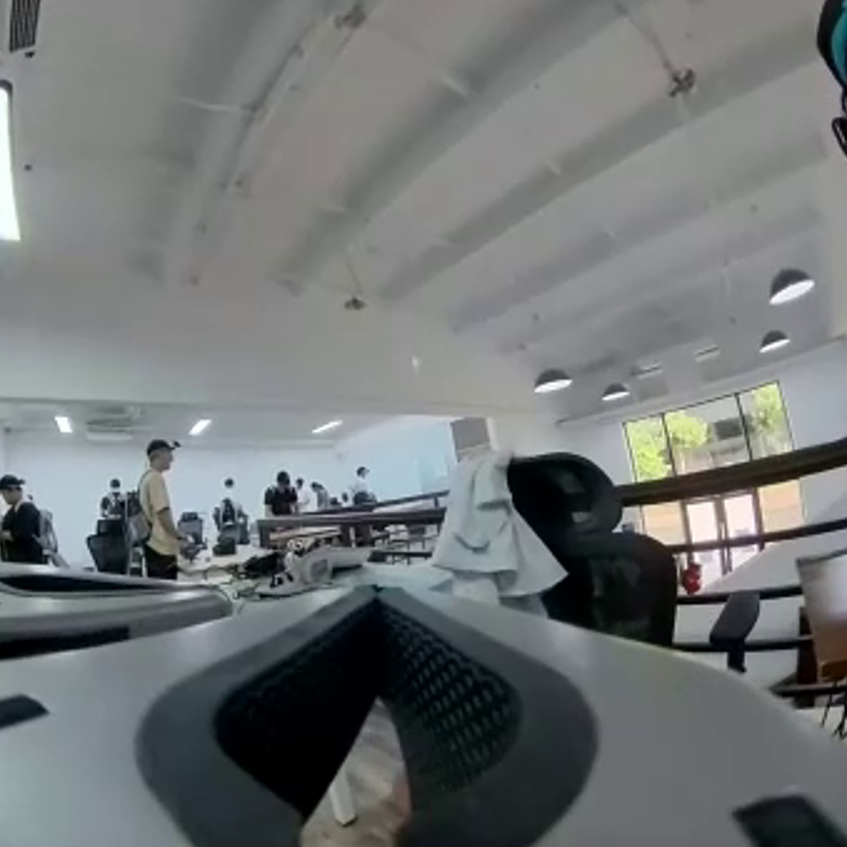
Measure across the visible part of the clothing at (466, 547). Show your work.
Physical span ≈ 19.1 cm
Opposite edges: (431, 566), (522, 519)
Apparent span = sqrt((522 - 431)^2 + (566 - 519)^2) = 102 px
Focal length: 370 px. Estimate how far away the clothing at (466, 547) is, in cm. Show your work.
Distance from the camera = focal length * physical span / apparent span = 370 * 19.1 / 102 = 69.3 cm
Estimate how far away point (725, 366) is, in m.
5.539
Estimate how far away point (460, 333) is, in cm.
641.9
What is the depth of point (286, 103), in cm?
208.1
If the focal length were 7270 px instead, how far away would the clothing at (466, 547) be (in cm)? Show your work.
Distance from the camera = focal length * physical span / apparent span = 7270 * 19.1 / 102 = 1361.3 cm
